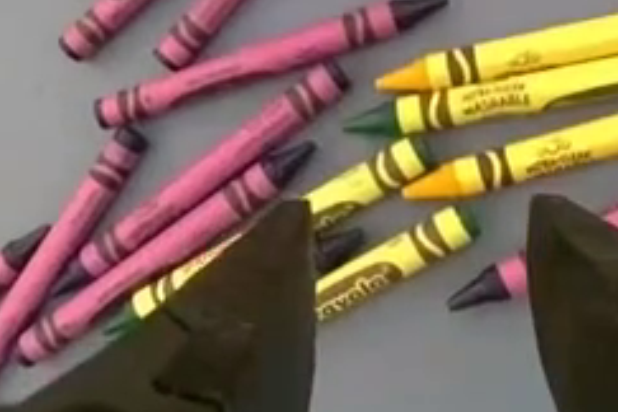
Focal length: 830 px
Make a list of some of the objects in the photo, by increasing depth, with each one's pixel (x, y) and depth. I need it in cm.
yellow crayon: [405, 255], 18.2 cm
yellow crayon: [403, 164], 18.5 cm
purple crayon: [324, 85], 19.3 cm
purple crayon: [260, 184], 19.4 cm

